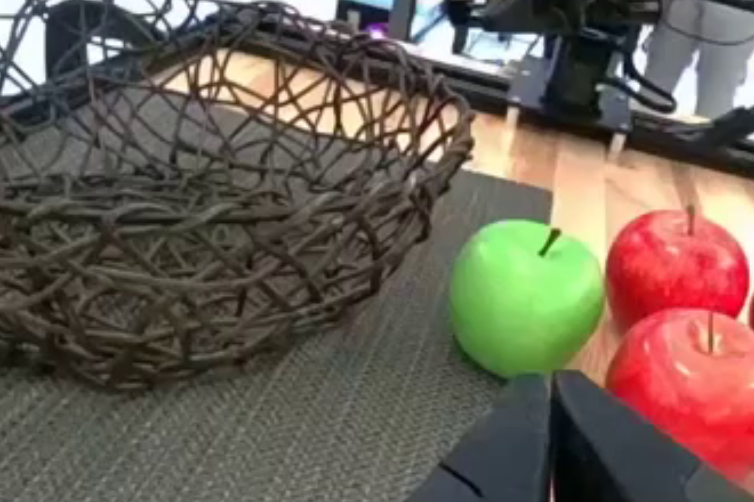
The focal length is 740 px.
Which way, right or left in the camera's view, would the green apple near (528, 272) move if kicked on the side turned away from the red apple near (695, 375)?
right
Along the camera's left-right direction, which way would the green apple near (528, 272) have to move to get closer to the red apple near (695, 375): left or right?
right
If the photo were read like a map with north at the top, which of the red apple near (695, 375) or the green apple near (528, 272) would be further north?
the green apple
